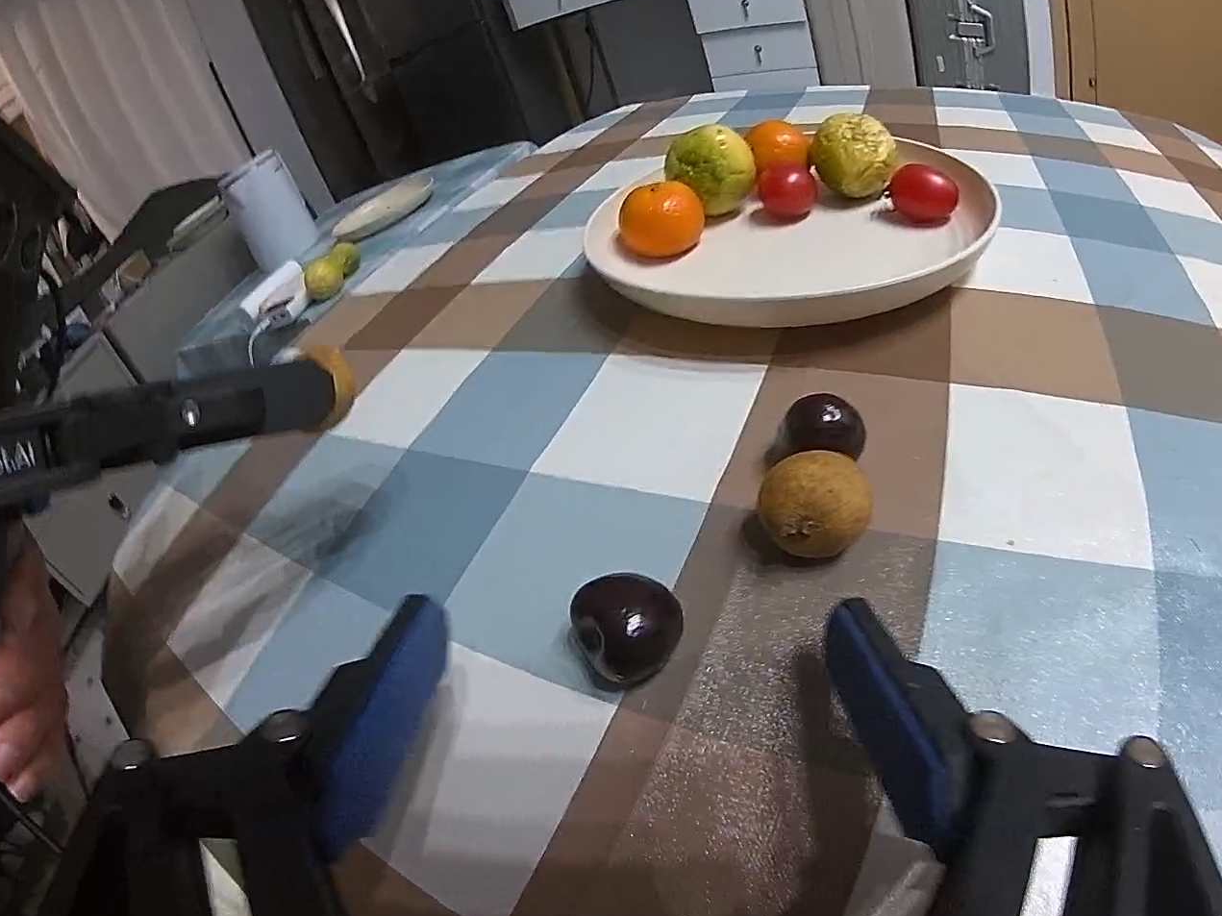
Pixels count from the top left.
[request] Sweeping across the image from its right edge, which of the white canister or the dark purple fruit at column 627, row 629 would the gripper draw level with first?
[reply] The dark purple fruit.
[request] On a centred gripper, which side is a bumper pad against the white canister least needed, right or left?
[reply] Right.
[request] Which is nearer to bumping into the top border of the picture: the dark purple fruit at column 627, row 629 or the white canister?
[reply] The white canister.
